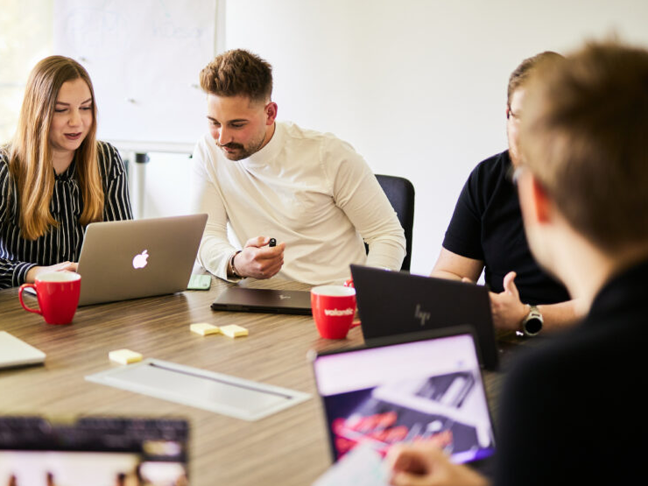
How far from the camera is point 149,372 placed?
1.40m

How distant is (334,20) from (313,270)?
70.8 inches

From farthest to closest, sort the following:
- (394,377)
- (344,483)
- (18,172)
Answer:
(18,172) > (394,377) > (344,483)

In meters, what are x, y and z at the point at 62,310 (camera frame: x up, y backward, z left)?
(-0.14, -1.68, 0.55)

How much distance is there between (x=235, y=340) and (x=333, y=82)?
2581 mm

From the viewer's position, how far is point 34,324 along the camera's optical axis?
1.69m

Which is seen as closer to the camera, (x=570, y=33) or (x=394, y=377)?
(x=394, y=377)

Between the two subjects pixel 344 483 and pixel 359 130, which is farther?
pixel 359 130

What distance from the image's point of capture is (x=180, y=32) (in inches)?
148

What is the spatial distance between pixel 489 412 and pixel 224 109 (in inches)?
63.0

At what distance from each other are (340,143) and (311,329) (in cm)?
103

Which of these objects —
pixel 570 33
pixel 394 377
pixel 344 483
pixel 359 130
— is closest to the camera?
pixel 344 483

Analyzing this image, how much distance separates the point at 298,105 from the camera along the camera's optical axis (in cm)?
412

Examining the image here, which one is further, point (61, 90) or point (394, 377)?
point (61, 90)

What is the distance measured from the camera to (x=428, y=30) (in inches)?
145

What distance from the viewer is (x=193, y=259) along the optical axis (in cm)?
196

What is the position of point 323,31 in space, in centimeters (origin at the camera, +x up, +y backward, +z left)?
(104, -399, 0)

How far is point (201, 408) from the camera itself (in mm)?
1253

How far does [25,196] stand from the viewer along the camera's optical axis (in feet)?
7.47

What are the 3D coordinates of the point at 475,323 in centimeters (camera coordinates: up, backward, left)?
(-14, -142, -26)

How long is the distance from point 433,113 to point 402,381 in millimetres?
2825

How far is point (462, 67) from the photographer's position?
11.9 ft

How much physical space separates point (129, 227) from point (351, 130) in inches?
91.2
